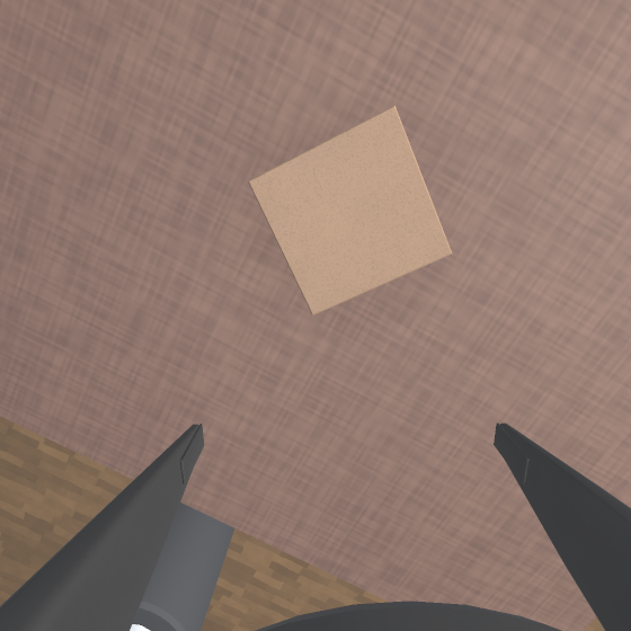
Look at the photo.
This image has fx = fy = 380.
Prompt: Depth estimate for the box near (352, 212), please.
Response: about 0.196 metres

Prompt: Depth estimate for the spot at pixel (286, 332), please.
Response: about 0.245 metres

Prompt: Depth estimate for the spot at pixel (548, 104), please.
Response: about 0.205 metres

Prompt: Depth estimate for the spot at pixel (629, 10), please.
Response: about 0.193 metres

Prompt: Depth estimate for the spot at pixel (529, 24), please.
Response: about 0.197 metres

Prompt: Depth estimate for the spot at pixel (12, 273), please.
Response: about 0.245 metres

